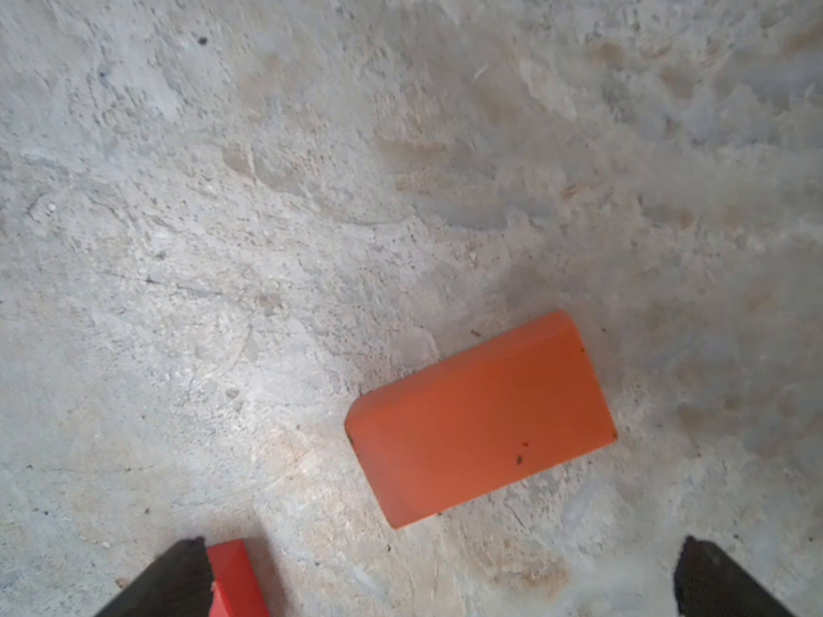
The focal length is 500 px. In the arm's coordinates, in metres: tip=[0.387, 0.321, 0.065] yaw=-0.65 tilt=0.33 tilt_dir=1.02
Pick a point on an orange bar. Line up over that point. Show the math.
Orange bar: pixel (480, 418)
Spot straight below the gripper: (438, 488)
Offset right in the picture ≈ 0.011 m
Offset up in the picture ≈ 0.017 m
Picture right, in the arm's axes = (cos(yaw), sin(yaw)) = (cos(-0.65), sin(-0.65)) = (0.796, -0.605)
Picture up, in the arm's axes = (-sin(yaw), cos(yaw)) = (0.605, 0.796)
Move = offset right × picture right + offset up × picture up = 0.011 × (0.796, -0.605) + 0.017 × (0.605, 0.796) = (0.019, 0.007) m
New position = tip + move = (0.387, 0.321) + (0.019, 0.007) = (0.406, 0.328) m
Length of the move = √(0.019² + 0.007²) = 0.02025 m
Lined up before the move (within 0.02 m)? 0.02025 ≥ 0.02, so no
